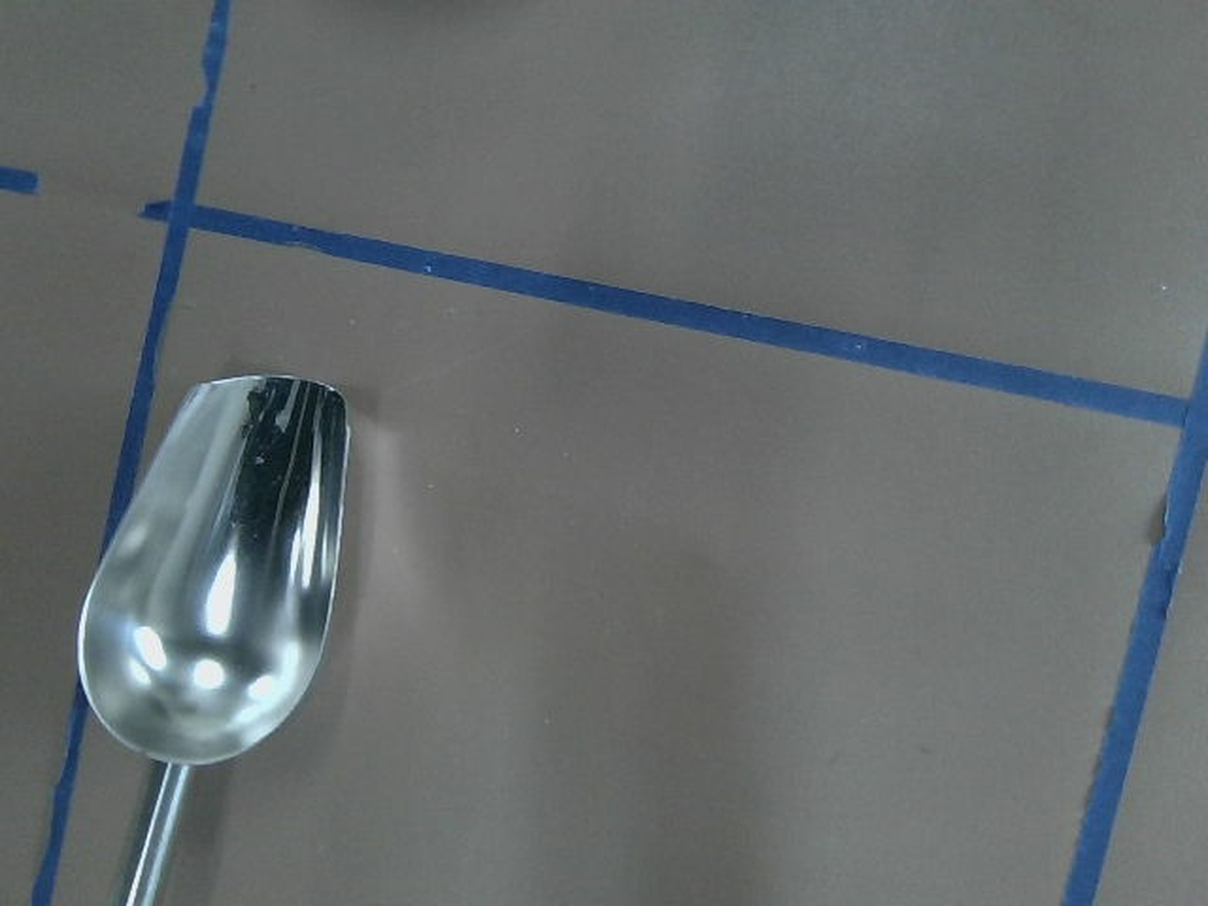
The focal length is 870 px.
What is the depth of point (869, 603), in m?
0.325
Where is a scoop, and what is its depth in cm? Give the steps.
Location: (208, 604)
Edge pixels: (94, 579), (307, 686)
Apparent span = sqrt((307 - 94)^2 + (686 - 579)^2) = 238 px
Real span: about 9.2 cm
Depth = focal length * real span / apparent span = 870 * 9.2 / 238 = 33.6 cm
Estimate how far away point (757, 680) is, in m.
0.332
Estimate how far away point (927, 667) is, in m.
0.321
